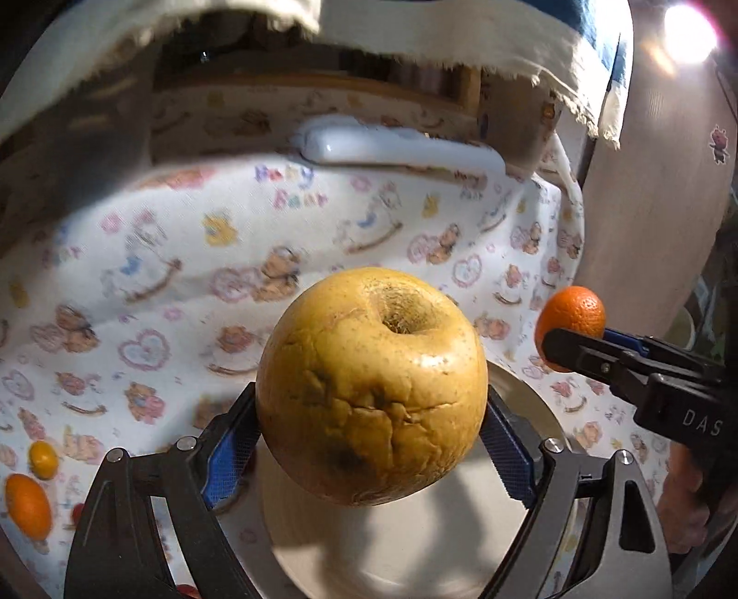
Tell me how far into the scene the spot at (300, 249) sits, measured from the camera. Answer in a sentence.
The depth is 15.1 centimeters.
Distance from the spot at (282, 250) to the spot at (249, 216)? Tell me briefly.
Straight line: 2.8 centimeters.
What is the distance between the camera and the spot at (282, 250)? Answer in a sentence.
It's 14.6 centimeters away.
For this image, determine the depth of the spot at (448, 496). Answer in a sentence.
It's roughly 13.8 centimeters from the lens.
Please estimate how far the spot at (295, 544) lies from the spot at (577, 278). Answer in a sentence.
The distance is about 41.6 centimeters.
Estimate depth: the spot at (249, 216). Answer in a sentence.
It's 12.4 centimeters away.
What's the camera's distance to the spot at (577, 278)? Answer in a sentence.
It's 30.9 centimeters away.
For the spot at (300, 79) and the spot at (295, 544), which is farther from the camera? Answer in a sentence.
It would be the spot at (300, 79).
